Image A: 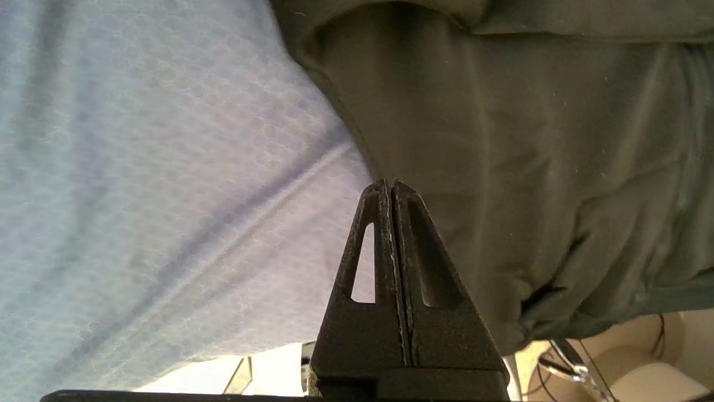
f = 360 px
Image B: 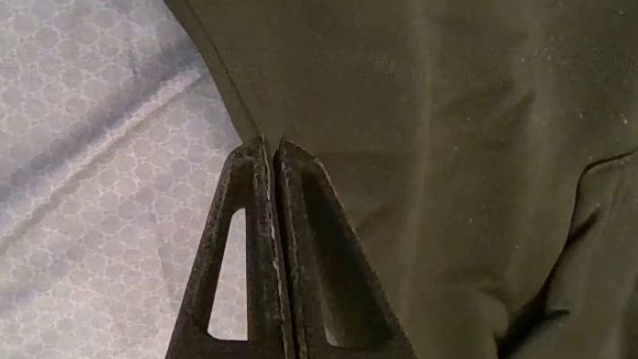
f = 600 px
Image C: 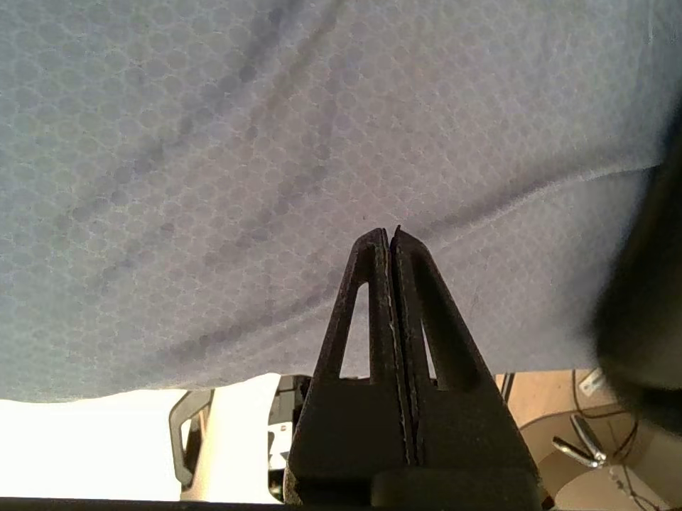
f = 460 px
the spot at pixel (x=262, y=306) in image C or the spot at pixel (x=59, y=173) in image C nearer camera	the spot at pixel (x=59, y=173) in image C
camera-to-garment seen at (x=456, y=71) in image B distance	9.2 inches
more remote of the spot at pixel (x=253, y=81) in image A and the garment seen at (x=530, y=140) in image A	the garment seen at (x=530, y=140) in image A
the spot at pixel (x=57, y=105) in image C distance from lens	6.3 inches
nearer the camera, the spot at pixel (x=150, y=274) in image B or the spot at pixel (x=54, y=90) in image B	the spot at pixel (x=54, y=90) in image B
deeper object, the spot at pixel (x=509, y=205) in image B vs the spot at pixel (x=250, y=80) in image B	the spot at pixel (x=509, y=205) in image B
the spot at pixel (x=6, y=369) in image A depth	7.6 inches
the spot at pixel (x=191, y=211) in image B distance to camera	8.4 inches
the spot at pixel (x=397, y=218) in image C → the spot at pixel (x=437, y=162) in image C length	1.3 inches
